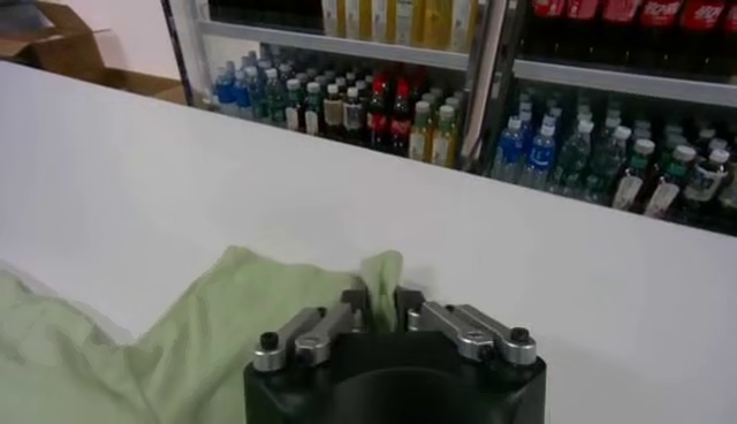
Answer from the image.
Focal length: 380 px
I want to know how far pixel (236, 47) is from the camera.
Roughly 44.7 inches.
